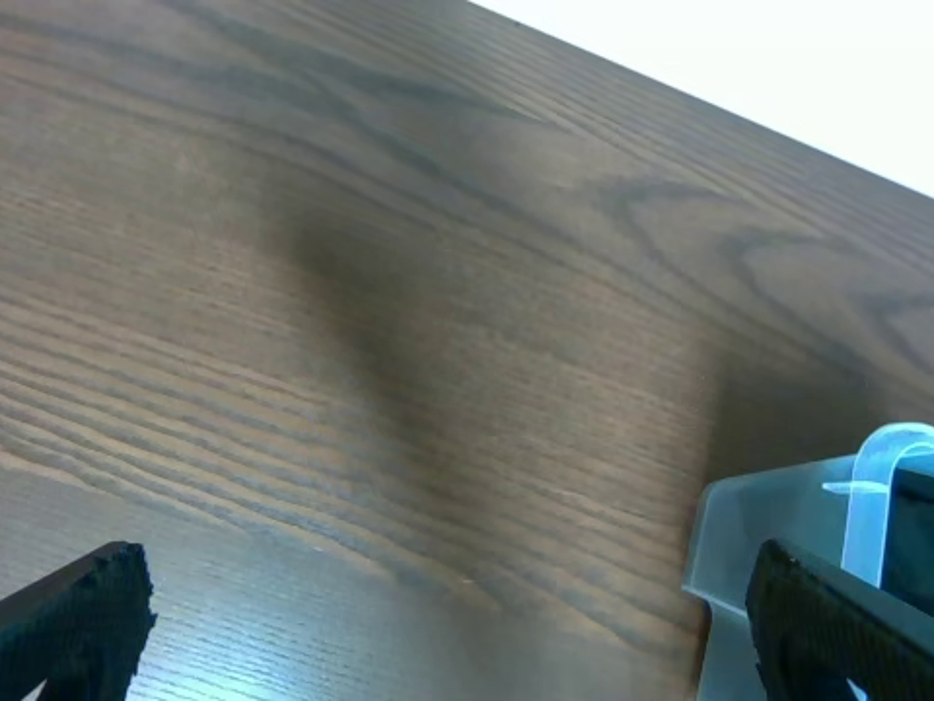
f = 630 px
* **fingertip-to-container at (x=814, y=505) lateral offset (centimetres):** 16 to the right
